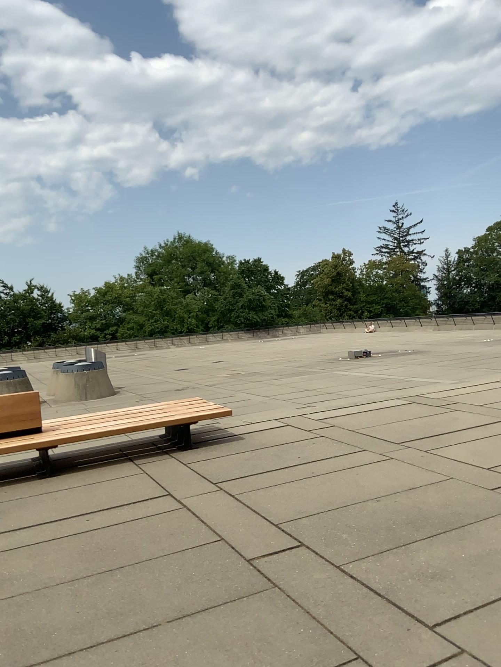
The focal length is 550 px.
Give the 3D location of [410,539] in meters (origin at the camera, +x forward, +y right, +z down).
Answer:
(3.50, 1.00, 1.31)

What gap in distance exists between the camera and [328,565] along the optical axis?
10.6ft

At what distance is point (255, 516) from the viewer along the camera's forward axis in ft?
13.3

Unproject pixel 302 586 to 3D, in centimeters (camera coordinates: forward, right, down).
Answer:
(300, 28, 138)

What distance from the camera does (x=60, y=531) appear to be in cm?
409

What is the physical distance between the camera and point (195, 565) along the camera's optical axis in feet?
10.9

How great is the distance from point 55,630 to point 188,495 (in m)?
1.94

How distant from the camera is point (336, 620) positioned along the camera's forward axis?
2.67 meters

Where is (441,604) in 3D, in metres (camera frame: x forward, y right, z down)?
(2.73, 0.93, 1.35)

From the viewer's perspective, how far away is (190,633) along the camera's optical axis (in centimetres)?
265

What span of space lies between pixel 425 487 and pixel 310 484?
3.02 ft

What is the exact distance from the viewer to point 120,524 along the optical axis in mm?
4133

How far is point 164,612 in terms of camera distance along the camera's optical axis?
9.35 ft

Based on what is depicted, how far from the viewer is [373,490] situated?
174 inches
